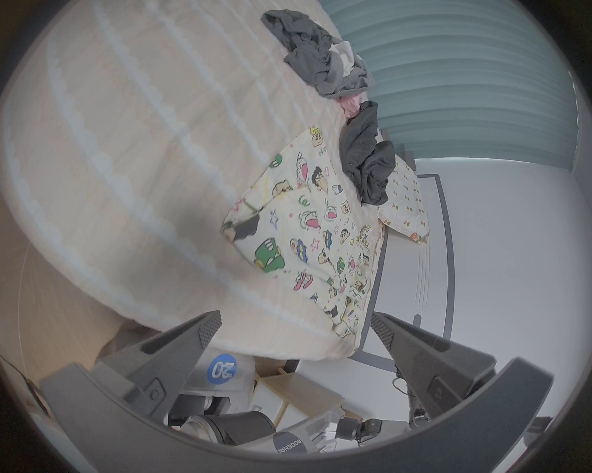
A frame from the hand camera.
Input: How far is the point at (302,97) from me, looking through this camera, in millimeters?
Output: 274 millimeters
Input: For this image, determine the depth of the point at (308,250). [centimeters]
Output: 30.3 centimeters
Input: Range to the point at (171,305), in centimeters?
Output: 13.3 centimeters
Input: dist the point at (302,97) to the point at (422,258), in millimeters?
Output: 1008 millimeters
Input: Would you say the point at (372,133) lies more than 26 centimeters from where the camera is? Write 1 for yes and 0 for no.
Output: 1
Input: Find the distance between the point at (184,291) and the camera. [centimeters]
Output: 14.4 centimeters
